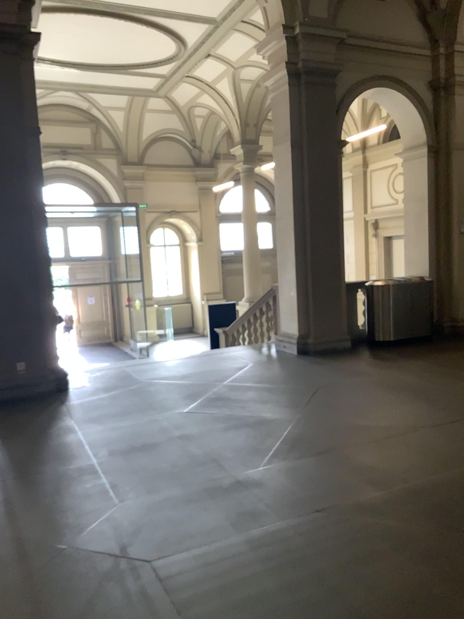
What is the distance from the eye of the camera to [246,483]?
137 inches

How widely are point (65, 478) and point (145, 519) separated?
3.02 feet

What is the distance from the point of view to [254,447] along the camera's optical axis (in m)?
4.13

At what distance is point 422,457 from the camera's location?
3.73 meters

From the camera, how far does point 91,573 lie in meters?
2.57

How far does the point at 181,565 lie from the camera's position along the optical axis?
2578mm

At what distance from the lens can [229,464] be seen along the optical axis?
3.82m

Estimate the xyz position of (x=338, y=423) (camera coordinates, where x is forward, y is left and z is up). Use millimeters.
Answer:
(4559, -944, -1058)

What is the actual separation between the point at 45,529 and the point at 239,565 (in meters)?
1.19

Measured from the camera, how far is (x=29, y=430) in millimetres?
4789

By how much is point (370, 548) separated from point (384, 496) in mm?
599

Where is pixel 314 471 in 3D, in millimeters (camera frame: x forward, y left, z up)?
(3600, -578, -1171)

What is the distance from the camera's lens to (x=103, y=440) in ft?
14.6

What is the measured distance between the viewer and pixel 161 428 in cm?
472

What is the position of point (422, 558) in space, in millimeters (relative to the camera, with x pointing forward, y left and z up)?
(2533, -938, -1249)
